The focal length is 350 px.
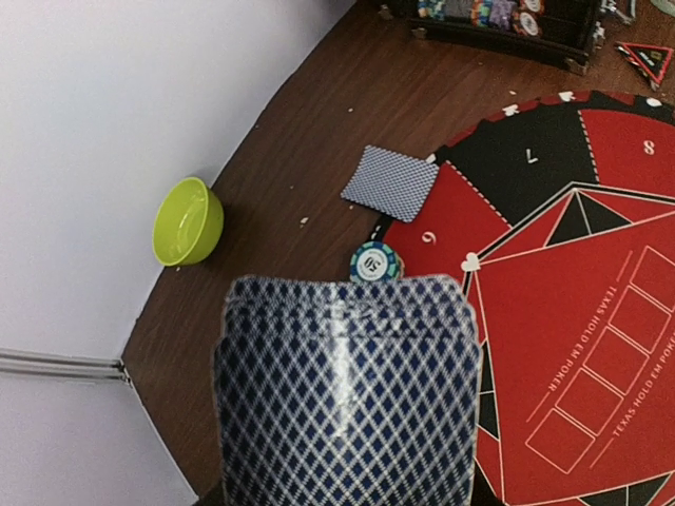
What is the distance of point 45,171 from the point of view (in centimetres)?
29.6

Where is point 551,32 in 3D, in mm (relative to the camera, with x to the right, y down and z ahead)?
(214, -244, 278)

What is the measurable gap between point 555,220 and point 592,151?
0.076 m

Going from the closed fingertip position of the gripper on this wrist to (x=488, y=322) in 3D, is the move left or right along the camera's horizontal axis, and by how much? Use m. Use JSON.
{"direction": "right", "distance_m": 0.110}

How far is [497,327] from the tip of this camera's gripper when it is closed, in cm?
20.1

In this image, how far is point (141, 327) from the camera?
47.1cm

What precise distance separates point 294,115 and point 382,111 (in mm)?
122

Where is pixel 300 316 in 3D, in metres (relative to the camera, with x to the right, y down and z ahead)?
(-0.009, 0.010, 0.063)

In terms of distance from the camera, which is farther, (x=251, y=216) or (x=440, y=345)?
(x=251, y=216)

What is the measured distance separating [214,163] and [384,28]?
291 millimetres

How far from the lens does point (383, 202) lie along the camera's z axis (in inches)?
12.81

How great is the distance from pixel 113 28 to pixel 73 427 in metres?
0.516

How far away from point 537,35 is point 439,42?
11.5 cm

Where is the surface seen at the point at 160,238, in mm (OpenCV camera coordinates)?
(-246, -32, 423)

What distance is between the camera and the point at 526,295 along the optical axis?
0.829 ft

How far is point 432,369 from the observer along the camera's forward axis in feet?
0.197

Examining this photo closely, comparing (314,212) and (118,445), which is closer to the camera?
(314,212)

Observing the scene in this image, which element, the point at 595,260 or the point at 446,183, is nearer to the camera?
the point at 595,260

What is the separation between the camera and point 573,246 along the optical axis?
0.243 metres

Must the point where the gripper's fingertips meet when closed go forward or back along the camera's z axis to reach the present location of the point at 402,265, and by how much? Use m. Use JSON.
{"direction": "forward", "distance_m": 0.206}

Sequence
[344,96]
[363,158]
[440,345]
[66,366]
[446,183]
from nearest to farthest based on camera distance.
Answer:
[440,345], [446,183], [363,158], [344,96], [66,366]

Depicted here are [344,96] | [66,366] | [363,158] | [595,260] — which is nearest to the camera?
[595,260]

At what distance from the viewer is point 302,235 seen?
1.202 feet

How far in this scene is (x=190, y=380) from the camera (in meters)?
0.399

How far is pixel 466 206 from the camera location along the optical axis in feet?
0.955

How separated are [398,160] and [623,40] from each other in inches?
11.47

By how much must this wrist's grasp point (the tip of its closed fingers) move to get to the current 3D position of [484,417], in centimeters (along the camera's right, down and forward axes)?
(10.6, 6.8, 15.2)
